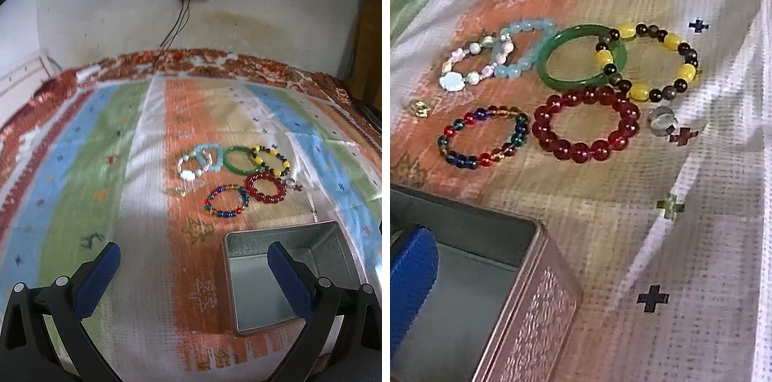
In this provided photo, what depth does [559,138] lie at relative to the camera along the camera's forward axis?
299mm

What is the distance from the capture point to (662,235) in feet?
0.78

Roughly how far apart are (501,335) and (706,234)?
0.407ft

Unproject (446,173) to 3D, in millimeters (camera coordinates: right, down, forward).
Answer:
(-94, -10, 299)

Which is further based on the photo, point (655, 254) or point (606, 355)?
point (655, 254)

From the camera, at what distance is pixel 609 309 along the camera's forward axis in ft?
0.72

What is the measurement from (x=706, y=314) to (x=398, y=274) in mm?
153

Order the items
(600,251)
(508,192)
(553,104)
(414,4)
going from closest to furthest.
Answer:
(600,251), (508,192), (553,104), (414,4)

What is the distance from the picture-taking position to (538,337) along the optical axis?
0.602 ft

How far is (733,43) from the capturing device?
307 millimetres

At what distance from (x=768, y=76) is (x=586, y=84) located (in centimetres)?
13.4

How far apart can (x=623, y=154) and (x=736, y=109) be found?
82 millimetres

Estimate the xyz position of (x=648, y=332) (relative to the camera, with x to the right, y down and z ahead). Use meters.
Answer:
(0.031, 0.070, 0.205)

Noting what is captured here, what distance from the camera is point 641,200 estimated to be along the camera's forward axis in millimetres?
252

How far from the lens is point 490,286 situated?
0.24 metres

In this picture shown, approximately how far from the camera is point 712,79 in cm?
29.4

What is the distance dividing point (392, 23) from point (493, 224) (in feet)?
1.14

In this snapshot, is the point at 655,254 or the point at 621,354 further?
the point at 655,254

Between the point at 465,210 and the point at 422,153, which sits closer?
the point at 465,210

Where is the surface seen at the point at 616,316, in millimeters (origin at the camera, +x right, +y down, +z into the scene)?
(17, 64, 217)

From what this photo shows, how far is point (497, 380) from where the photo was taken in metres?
0.16

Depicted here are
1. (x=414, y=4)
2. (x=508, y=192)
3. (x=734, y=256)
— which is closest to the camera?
(x=734, y=256)

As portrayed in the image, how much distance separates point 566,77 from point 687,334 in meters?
0.21
